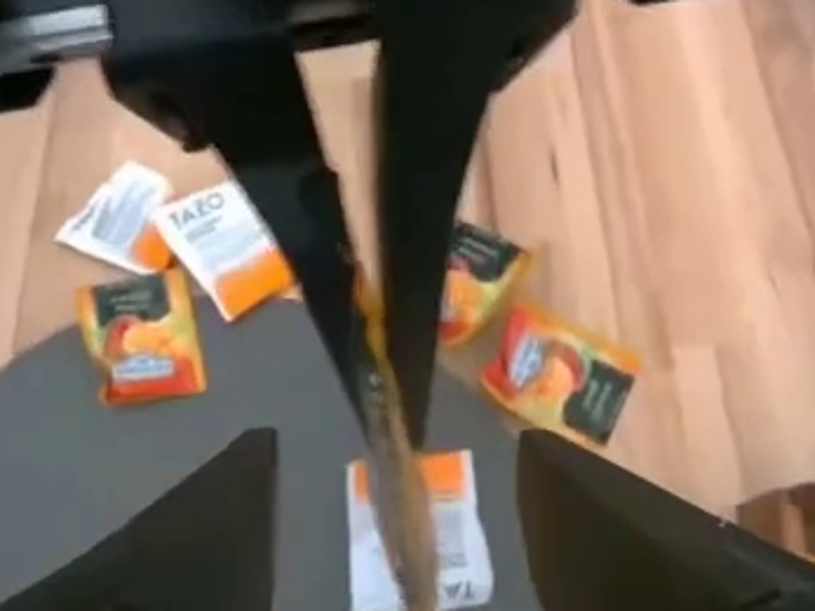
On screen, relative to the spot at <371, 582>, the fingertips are higher.
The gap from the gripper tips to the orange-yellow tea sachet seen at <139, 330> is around 340 mm.
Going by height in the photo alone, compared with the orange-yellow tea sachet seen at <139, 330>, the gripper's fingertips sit lower.
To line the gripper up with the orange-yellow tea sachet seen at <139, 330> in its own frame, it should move 120 mm to the left and 94 mm down.
